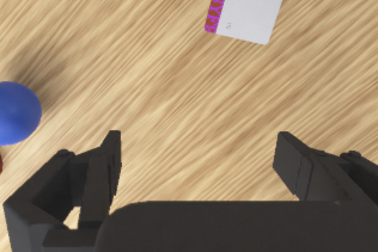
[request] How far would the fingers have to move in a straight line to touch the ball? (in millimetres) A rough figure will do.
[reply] approx. 138 millimetres
